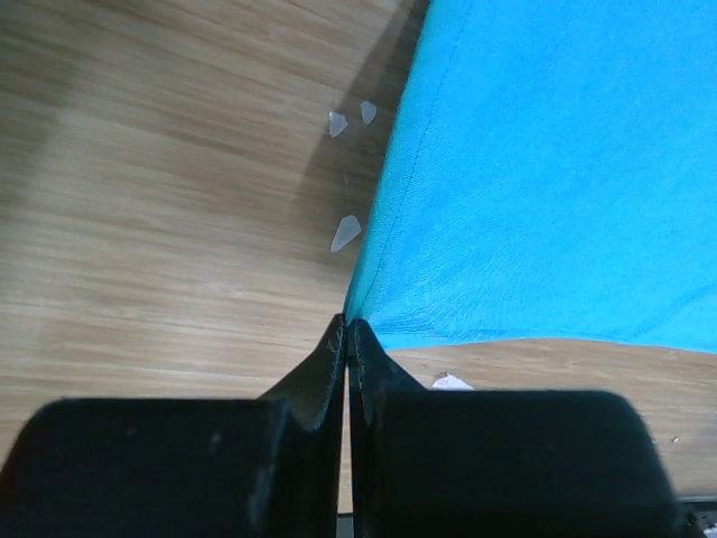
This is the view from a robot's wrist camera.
| nearer the camera, the point at 140,359 or the point at 216,228 | the point at 216,228 |
| the point at 565,212/the point at 589,291 closer to camera | the point at 565,212 |
| the point at 481,235 depth estimate | 0.18 metres |
